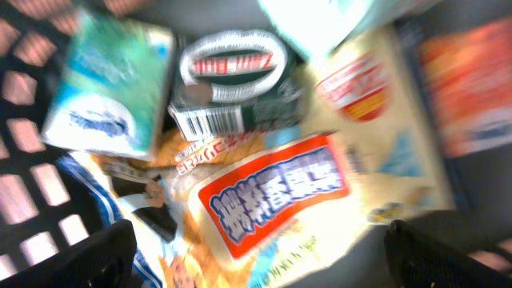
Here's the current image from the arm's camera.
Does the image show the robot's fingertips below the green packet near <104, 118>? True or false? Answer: true
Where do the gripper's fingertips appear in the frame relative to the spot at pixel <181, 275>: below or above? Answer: above
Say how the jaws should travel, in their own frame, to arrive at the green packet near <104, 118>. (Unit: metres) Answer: left: 0.086 metres; up: 0.021 metres; forward: 0.066 metres
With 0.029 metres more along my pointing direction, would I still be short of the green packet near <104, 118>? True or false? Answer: true
